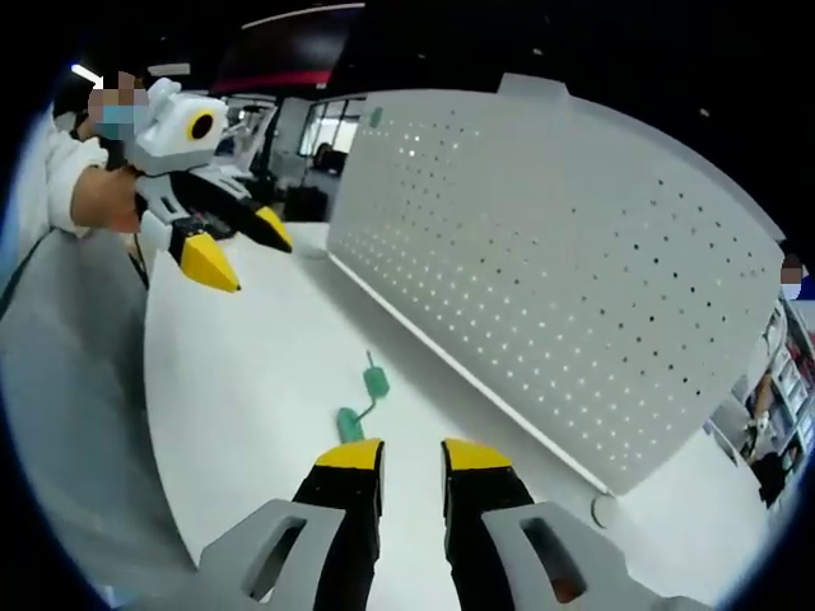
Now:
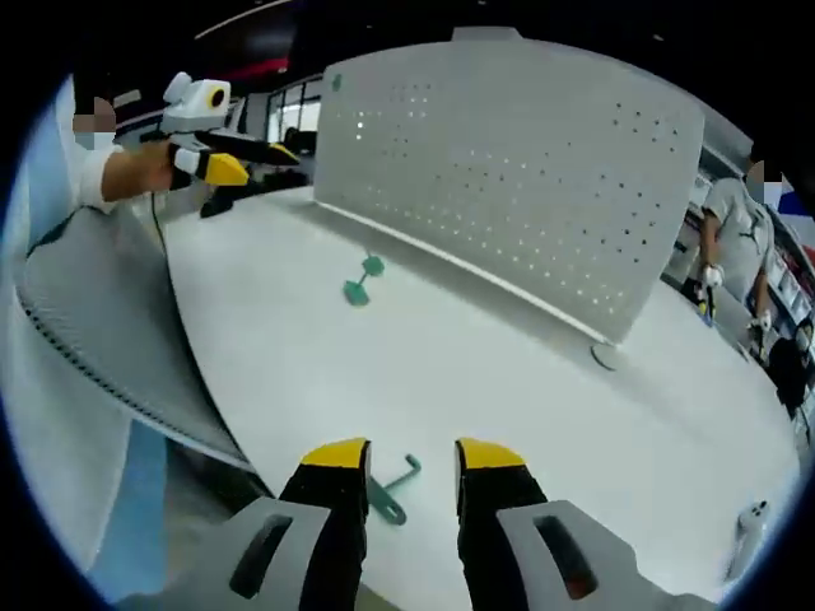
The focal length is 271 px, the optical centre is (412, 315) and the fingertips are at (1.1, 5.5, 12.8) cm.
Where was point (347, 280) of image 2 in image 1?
[343, 405]
